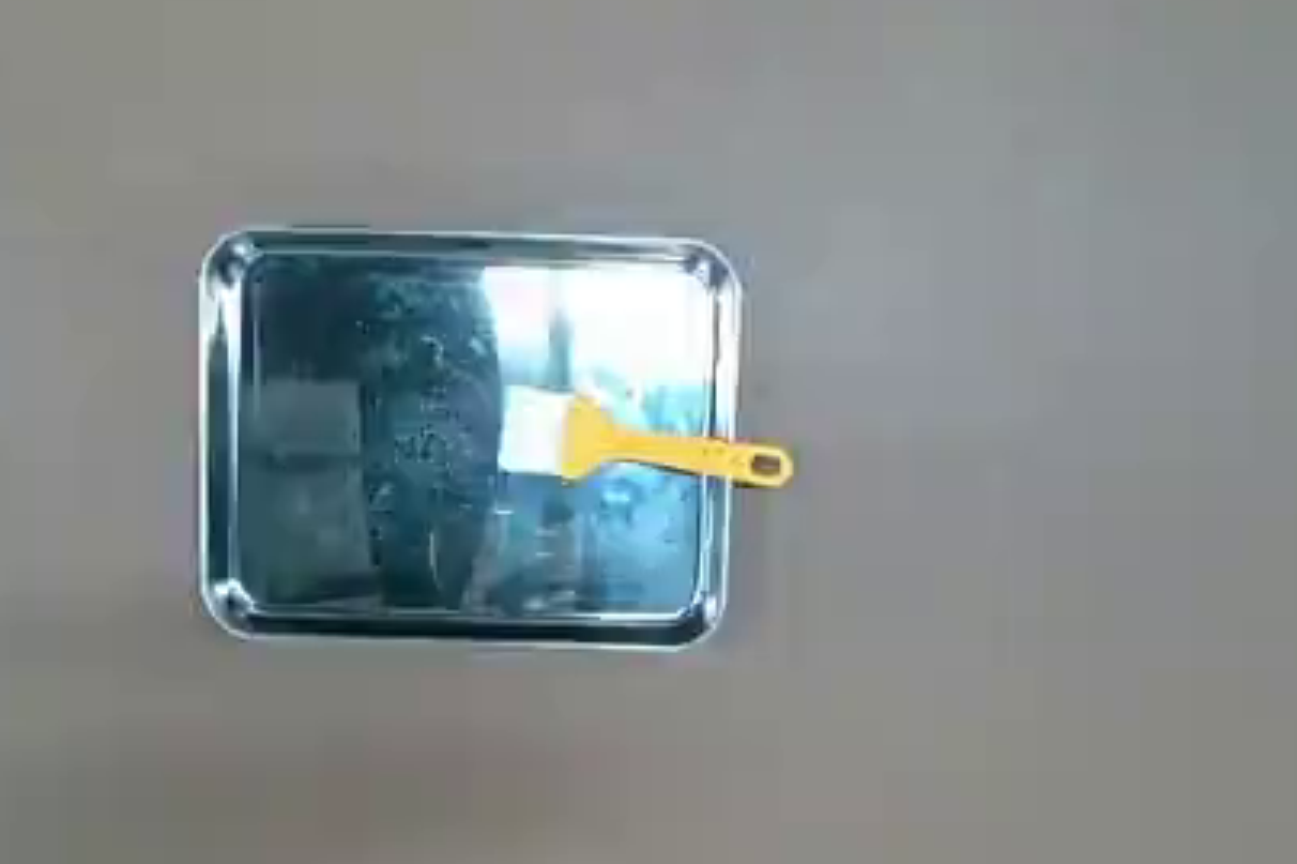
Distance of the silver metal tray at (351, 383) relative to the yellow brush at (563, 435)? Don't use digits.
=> Eleven centimetres.
